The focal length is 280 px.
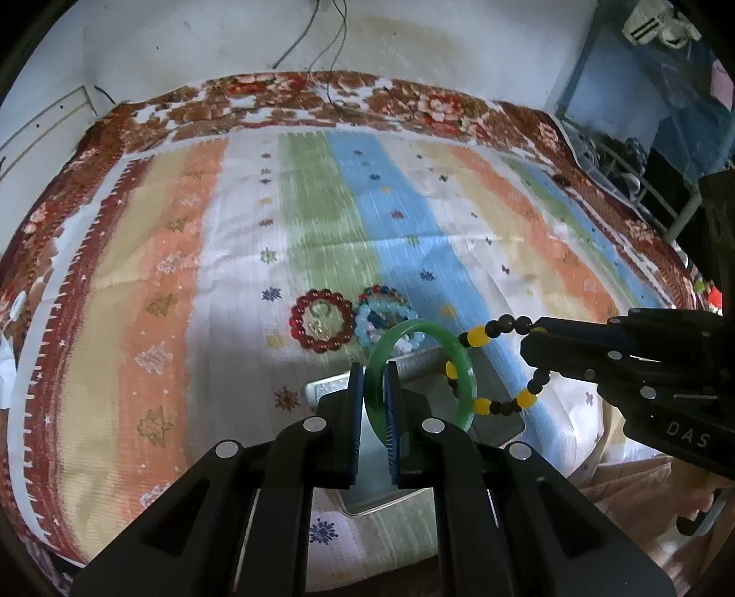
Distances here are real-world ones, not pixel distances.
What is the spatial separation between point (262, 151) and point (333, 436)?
570 millimetres

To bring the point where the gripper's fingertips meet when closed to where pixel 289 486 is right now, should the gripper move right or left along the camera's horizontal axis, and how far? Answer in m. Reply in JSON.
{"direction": "left", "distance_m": 0.019}

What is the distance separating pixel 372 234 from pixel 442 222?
0.123m

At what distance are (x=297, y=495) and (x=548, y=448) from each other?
0.292 metres

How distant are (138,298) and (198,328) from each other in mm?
105

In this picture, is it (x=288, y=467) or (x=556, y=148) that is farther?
(x=556, y=148)

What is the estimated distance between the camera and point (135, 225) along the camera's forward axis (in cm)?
31.1

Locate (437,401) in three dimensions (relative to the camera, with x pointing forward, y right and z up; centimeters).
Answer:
(24.7, 6.0, -9.1)

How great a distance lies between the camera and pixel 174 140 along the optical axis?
1.586 ft

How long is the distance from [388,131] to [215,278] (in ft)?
1.969

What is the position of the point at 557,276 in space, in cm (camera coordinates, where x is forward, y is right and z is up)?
(41.2, 32.0, 4.7)

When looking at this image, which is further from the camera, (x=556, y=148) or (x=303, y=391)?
(x=556, y=148)

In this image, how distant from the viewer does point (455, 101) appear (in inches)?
31.79

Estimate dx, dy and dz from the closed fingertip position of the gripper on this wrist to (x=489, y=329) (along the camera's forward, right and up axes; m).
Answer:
(0.013, 0.064, 0.021)

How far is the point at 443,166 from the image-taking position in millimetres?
565

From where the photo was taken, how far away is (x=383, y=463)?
0.206m

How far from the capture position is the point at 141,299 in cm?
24.9

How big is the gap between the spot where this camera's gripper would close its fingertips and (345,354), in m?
0.144

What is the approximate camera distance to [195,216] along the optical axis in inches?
13.37

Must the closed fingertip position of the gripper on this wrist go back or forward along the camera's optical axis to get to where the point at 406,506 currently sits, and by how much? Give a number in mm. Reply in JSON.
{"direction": "forward", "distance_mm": 59}

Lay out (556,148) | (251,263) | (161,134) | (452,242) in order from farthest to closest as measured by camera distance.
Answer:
(556,148) > (161,134) > (452,242) > (251,263)

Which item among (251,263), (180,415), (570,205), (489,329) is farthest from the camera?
(570,205)

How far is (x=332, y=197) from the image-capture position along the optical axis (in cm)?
41.3

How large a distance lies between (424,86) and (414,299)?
0.957m

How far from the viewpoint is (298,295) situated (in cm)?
29.9

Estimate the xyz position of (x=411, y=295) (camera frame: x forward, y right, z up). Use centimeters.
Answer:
(32.8, 4.6, 0.9)

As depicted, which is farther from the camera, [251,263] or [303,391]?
[251,263]
